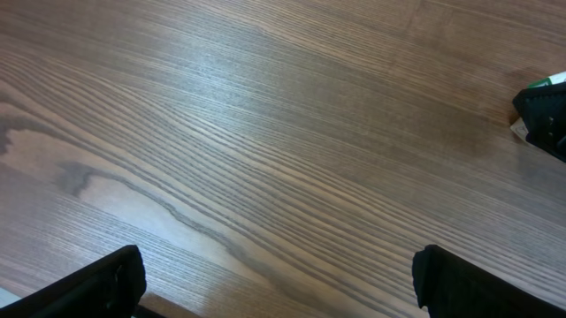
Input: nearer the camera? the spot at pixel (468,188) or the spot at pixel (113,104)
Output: spot at pixel (468,188)
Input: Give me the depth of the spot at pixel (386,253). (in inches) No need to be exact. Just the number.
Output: 12
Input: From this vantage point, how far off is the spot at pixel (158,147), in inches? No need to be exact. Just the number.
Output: 14
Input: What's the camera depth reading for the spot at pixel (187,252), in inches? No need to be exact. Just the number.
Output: 13
